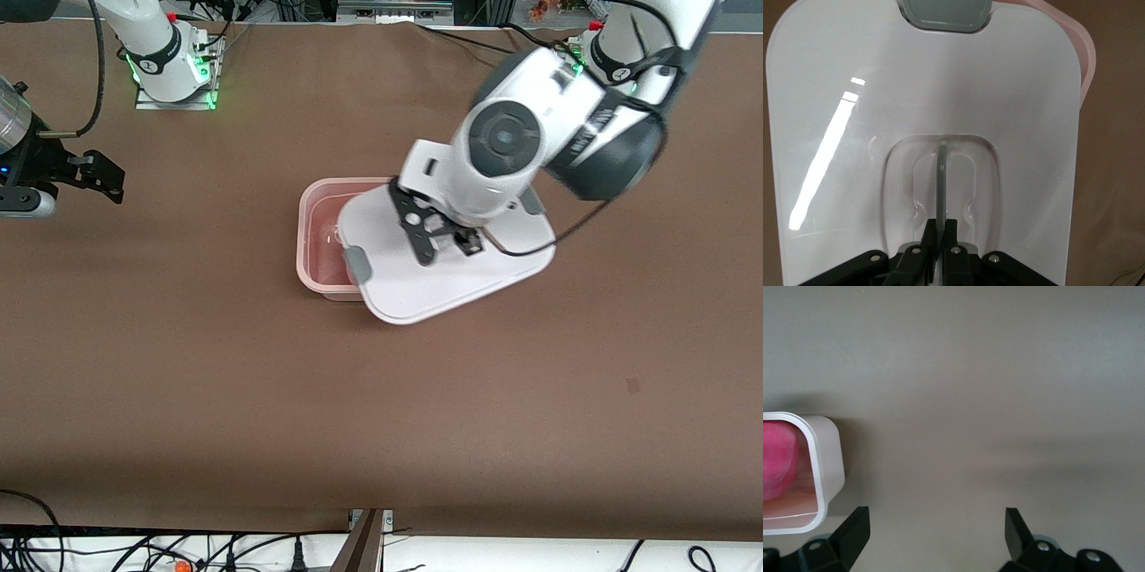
(1) How far are you from the hot-pink toy @ (778, 459)? Measure from the fingertips. Tell me briefly.
Solution: I estimate 427 millimeters.
